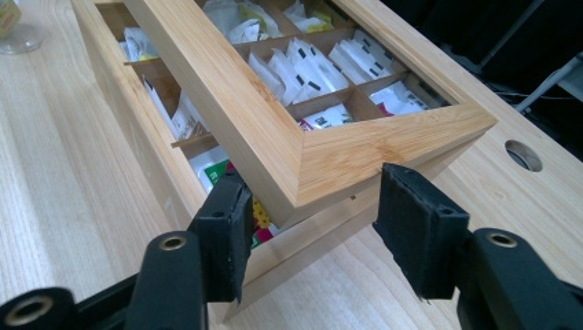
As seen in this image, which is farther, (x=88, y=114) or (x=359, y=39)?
(x=359, y=39)

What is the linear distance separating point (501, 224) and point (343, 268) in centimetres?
18.0

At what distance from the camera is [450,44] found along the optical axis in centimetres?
201.5

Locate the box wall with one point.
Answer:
(330, 233)

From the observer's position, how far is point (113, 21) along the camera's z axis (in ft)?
0.72

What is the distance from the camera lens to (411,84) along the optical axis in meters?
0.26

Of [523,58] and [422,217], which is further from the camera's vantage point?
[523,58]

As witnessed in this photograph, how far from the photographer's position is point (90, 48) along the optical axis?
0.21m

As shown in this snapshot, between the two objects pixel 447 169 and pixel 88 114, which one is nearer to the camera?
pixel 88 114

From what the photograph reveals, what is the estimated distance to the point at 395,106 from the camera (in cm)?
24.1

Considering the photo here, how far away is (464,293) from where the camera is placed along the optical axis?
6.6cm

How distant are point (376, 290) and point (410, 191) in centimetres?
16.1

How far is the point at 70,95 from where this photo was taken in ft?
0.81

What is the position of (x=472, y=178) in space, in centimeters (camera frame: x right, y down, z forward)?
(19.3, 1.4, 31.7)

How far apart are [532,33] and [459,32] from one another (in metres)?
0.39

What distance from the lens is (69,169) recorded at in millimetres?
209

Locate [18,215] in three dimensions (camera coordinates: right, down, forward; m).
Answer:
(-0.169, 0.031, 0.184)

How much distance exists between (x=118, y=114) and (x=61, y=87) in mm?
80
